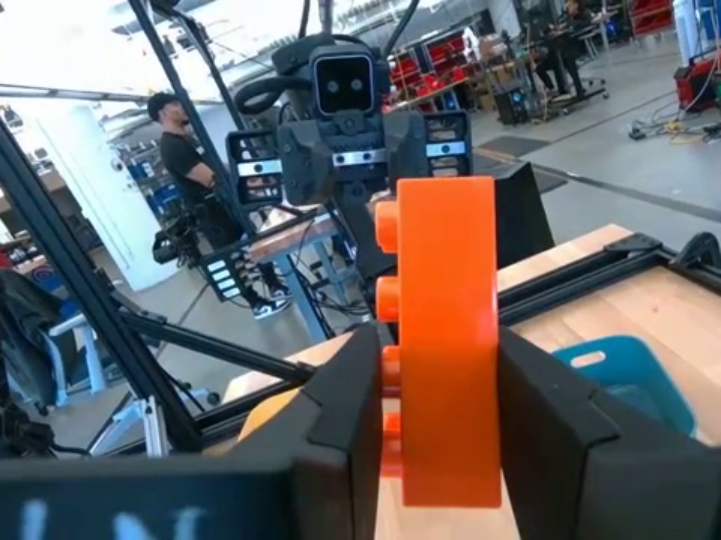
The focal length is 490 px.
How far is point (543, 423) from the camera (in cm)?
7.4
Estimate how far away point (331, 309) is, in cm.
233.8
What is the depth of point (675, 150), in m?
3.571
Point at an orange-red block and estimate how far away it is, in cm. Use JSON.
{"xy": [440, 330], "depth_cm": 9.8}
